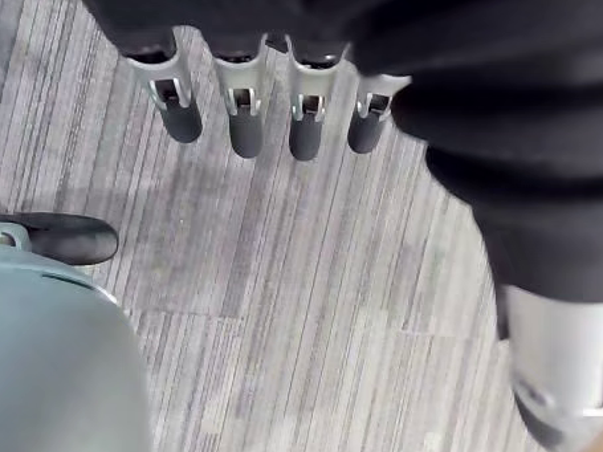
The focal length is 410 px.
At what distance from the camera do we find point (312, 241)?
2.387 ft

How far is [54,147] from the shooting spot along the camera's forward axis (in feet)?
1.76

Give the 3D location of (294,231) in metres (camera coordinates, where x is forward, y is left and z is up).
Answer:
(0.710, 0.011, -0.009)

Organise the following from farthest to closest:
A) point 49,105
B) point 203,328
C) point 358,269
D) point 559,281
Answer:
point 358,269, point 203,328, point 49,105, point 559,281

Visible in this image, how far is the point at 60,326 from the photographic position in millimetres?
198

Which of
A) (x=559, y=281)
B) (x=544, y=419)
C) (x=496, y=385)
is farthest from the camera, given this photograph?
(x=496, y=385)

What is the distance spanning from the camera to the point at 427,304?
0.87 meters

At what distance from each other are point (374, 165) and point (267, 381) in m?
0.43

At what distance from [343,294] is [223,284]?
23.5 cm

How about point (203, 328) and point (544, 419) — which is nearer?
point (544, 419)

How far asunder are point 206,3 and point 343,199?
2.268 feet

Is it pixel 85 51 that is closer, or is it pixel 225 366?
pixel 85 51

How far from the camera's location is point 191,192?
62.3 cm

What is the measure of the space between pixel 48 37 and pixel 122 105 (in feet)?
0.37

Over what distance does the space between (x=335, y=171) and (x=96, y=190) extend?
15.32 inches

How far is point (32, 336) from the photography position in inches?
7.09

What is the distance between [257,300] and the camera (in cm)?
68.4

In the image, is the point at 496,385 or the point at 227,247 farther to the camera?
the point at 496,385

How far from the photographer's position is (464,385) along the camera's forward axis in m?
0.95

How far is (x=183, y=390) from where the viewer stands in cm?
63.3

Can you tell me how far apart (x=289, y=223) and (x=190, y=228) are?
0.554 ft

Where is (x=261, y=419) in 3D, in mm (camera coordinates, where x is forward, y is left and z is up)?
(702, 68, -330)

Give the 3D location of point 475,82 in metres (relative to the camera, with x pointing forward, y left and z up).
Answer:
(0.056, -0.023, 0.019)
